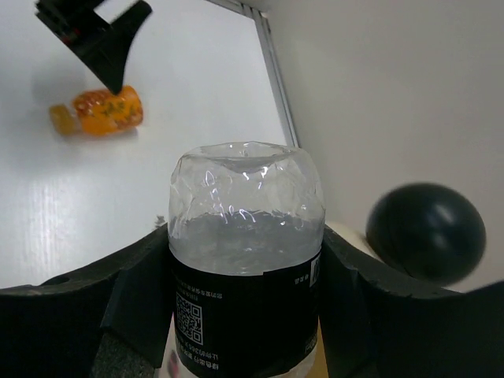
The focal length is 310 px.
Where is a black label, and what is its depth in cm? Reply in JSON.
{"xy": [246, 323], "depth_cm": 10.1}
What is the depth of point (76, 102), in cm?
42.2
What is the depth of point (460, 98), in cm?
46.6
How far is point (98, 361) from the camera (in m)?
0.071
